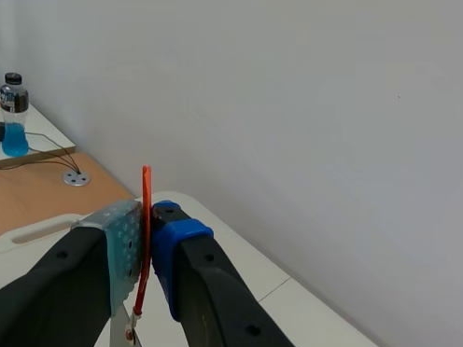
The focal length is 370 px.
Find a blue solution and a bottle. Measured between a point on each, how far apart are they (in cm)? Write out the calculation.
Blue solution: pixel (15, 145), depth: about 100.9 cm
Bottle: pixel (13, 94), depth: about 91.4 cm
Gap in the image plane: about 12.0 cm
Depth gap = 100.9 - 91.4 = 9.5 cm
Distance = sqrt(gap in the image plane^2 + depth gap^2) = sqrt(12.0^2 + 9.5^2) = 15.3 cm
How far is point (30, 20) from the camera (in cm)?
113.4
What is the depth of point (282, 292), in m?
0.557
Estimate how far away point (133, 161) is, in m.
0.983
